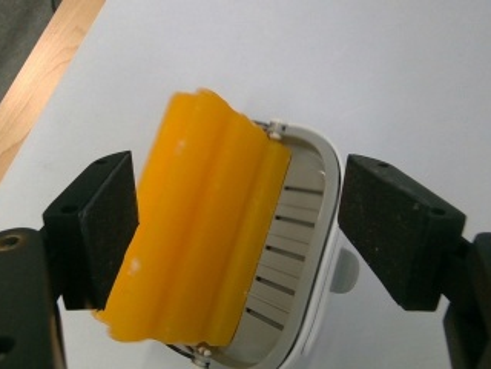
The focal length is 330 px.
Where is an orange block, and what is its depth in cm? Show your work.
Location: (215, 171)
Endpoints: (159, 341), (235, 113)
Span in pixels = √((235 − 159)² + (341 − 113)²) = 240 px
Physical span ≈ 10.8 cm
Depth = focal length × physical span / span in pixels = 330 × 10.8 / 240 = 14.9 cm
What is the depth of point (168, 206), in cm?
14.4
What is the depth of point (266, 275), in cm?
17.2
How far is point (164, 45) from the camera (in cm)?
25.9
